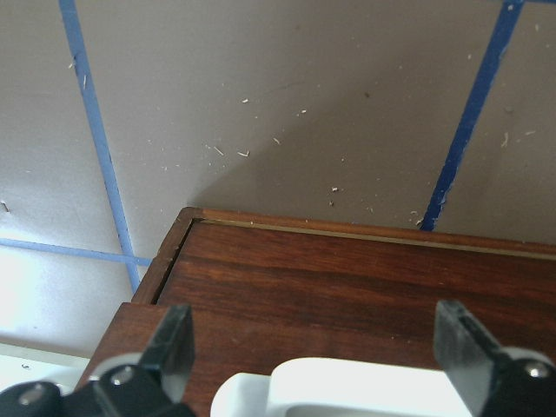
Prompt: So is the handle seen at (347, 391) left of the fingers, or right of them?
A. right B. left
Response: A

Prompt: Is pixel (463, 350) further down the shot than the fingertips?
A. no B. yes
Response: B

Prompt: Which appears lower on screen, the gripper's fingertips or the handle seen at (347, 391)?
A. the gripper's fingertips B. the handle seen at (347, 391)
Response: B

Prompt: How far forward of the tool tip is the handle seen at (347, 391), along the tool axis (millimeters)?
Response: 12 millimeters

